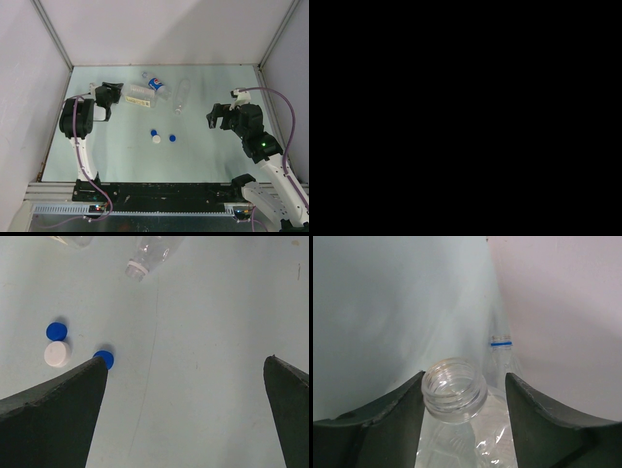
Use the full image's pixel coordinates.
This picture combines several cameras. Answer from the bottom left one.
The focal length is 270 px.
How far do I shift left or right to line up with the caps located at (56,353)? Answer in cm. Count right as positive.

-19.7

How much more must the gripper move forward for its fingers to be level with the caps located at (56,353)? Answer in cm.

15.0

